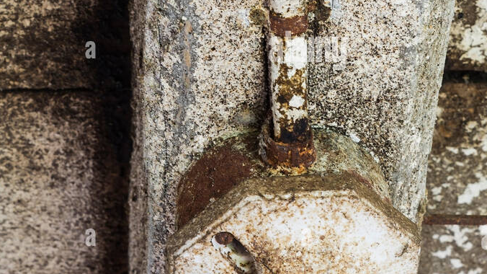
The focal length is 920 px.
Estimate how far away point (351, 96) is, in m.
0.438
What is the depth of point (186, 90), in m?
0.433
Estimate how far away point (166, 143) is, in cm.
44.6
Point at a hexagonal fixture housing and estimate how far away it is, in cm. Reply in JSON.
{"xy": [287, 258], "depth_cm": 40.1}
